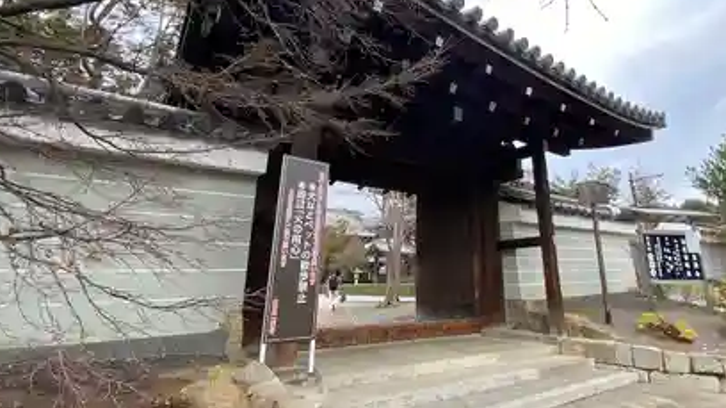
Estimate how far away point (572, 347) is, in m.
6.676
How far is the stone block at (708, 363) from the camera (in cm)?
611.7
